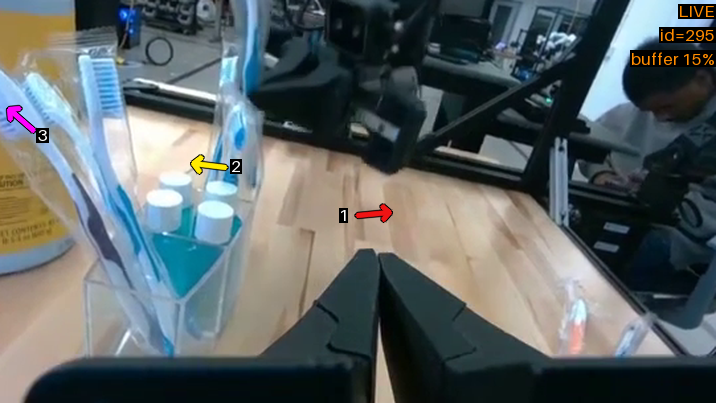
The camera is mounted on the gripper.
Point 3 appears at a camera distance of 17 centimeters.
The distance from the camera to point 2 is 55 centimeters.
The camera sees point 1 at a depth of 56 centimeters.
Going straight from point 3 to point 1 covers 43 centimeters.
